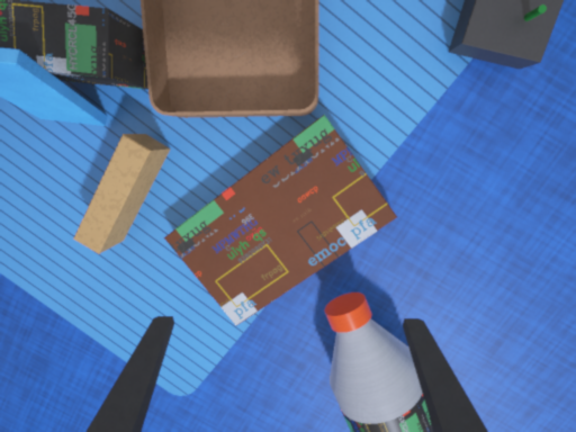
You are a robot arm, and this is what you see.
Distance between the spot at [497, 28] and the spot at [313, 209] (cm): 16 cm
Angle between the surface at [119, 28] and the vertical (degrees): 0°
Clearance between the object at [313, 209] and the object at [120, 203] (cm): 3 cm
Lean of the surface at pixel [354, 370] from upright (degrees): 54°
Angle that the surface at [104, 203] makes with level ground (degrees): 0°
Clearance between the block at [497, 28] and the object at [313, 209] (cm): 9 cm
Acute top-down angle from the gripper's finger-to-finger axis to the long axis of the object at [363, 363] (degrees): 67°
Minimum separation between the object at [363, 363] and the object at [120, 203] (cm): 16 cm
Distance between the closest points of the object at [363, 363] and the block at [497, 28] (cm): 17 cm
